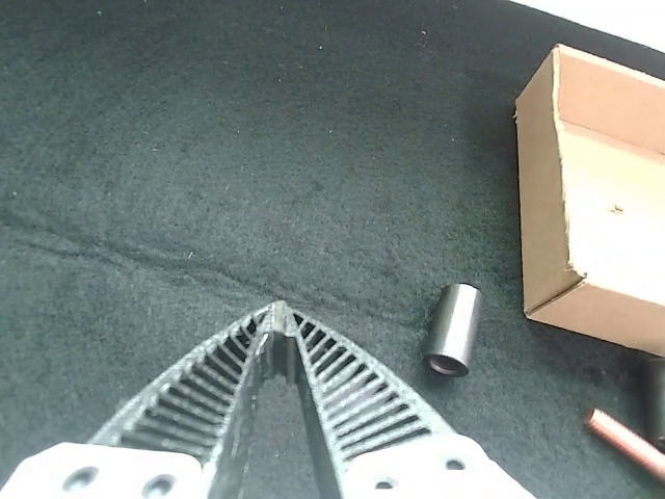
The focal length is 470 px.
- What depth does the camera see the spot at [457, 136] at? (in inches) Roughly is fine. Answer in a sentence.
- The spot at [457, 136] has a depth from the camera of 12 inches.
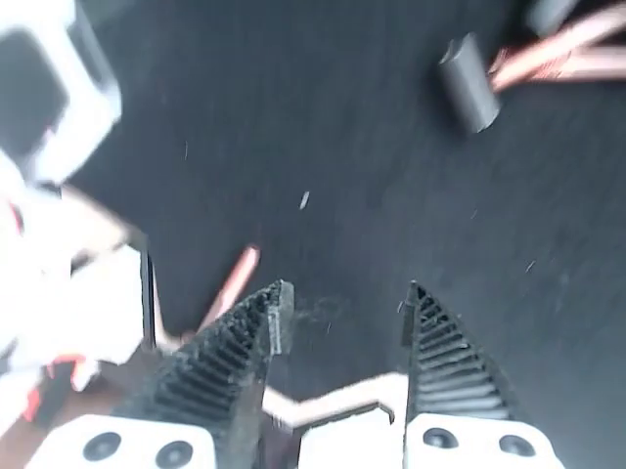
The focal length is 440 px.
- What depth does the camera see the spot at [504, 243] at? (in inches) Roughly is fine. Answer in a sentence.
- The spot at [504, 243] has a depth from the camera of 10 inches.
